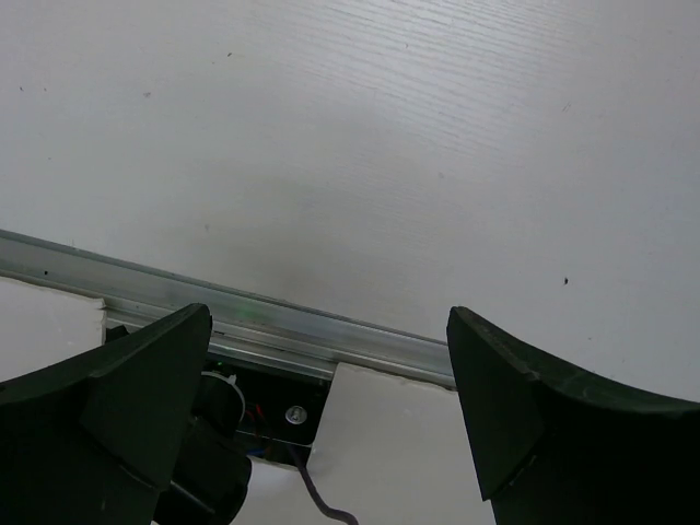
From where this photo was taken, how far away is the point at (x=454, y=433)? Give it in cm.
The point at (x=454, y=433) sits about 39.2 centimetres away.

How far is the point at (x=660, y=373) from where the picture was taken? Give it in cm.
About 37.1 centimetres from the camera.

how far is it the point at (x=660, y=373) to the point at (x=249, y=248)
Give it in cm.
Straight line: 36.9 centimetres.

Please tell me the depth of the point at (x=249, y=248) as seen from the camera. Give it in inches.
Roughly 13.5 inches from the viewpoint.

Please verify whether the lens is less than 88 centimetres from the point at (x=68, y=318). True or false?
True.

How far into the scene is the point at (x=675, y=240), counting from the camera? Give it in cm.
It's about 33.2 centimetres away.

